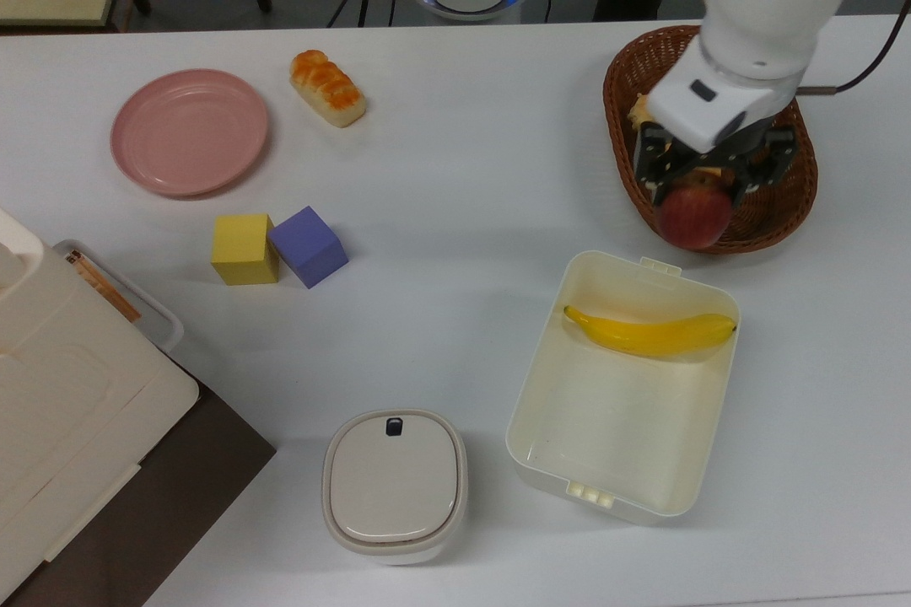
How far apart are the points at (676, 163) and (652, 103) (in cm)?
13.9
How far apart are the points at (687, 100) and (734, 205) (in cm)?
22.0
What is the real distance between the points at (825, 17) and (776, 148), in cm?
18.6
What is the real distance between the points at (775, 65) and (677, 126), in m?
0.08
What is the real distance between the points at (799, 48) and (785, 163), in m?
0.17
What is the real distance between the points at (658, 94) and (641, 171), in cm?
14.2
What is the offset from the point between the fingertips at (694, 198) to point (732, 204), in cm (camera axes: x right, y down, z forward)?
3.7, 0.7, -0.7
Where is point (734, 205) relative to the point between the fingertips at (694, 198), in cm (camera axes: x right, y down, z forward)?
3.8, 0.8, -1.0
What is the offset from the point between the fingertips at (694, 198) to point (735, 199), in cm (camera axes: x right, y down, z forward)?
3.7, 0.4, -2.0
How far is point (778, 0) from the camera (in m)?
0.49
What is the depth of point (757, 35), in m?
0.53
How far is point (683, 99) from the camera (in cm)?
57.4
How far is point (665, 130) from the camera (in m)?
0.69
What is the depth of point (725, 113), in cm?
56.5
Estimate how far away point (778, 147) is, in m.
0.69
